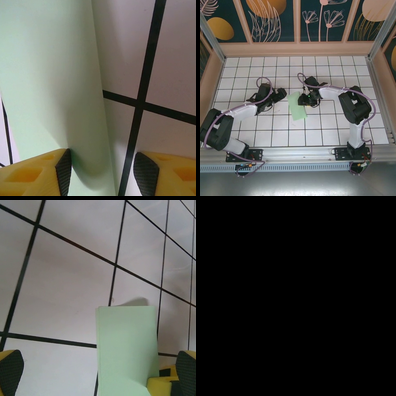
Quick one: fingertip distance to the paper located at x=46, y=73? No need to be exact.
It measures 5 centimeters.
